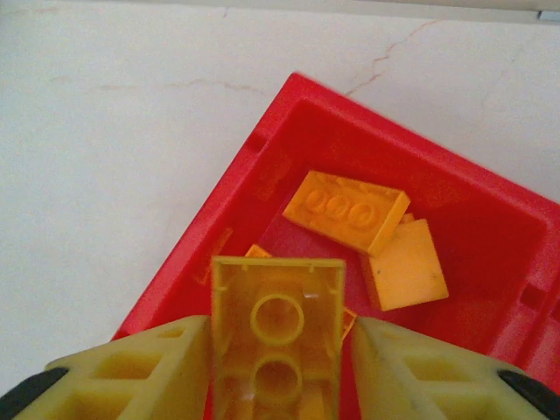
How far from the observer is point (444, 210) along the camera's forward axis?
0.153 meters

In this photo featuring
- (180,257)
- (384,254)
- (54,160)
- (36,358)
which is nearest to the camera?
(180,257)

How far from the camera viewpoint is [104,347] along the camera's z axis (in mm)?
73

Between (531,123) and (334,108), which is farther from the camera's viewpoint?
(531,123)

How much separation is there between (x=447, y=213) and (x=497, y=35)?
14.8cm

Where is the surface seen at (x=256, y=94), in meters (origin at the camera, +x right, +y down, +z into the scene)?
(-0.014, -0.076, 0.226)

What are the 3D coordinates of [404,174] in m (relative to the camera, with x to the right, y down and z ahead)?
(0.054, -0.015, 0.146)

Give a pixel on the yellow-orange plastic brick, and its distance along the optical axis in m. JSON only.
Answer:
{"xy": [277, 325], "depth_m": 0.087}

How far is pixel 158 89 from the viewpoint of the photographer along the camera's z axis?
0.234 meters

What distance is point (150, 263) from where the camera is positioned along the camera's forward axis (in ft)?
0.685

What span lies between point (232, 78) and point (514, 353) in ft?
0.689

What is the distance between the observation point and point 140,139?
22.7 centimetres

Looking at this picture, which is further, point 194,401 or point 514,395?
point 194,401

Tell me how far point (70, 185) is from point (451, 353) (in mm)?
236

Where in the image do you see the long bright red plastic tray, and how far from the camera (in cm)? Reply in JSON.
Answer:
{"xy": [223, 201], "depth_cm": 13.1}

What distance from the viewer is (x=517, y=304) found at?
11.4 centimetres

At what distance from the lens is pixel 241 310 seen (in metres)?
0.090

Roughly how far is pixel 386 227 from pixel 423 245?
0.022 meters

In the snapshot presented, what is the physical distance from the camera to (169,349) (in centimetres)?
7.2
